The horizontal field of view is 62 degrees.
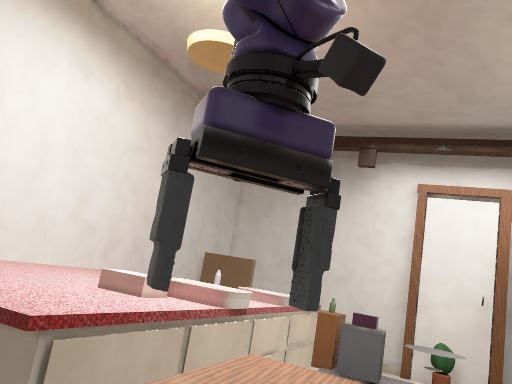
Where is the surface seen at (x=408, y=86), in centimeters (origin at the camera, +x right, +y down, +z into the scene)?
(181.3, -125.4, 501.6)

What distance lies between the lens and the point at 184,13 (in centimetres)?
429.6

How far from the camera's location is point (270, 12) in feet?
0.950

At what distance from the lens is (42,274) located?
112.32 inches

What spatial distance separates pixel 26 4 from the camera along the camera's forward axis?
12.131 ft

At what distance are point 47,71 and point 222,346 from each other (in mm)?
3011

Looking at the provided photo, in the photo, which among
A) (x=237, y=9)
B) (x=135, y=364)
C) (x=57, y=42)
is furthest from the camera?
(x=57, y=42)

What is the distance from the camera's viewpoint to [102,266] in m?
4.766

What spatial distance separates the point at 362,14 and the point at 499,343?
459.5 cm

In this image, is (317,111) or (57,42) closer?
(57,42)

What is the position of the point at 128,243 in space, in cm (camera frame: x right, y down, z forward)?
(-154.9, 62.6, 512.8)

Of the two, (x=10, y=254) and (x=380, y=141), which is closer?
(x=10, y=254)

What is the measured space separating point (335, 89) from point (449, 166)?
2382 millimetres

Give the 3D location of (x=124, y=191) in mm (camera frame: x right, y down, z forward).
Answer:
(-1557, -6, 4995)

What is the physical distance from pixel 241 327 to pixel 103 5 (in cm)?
357.3

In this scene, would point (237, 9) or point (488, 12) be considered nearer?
point (237, 9)

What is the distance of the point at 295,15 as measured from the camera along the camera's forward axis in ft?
0.943

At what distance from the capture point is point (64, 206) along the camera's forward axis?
4.230 m

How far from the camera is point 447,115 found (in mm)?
5617

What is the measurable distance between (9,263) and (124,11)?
2.769 m

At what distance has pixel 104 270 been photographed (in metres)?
2.615

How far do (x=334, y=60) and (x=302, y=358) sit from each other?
4.413 meters

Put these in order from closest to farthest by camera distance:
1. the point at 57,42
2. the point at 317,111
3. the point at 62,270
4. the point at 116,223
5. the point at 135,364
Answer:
the point at 135,364
the point at 62,270
the point at 57,42
the point at 116,223
the point at 317,111
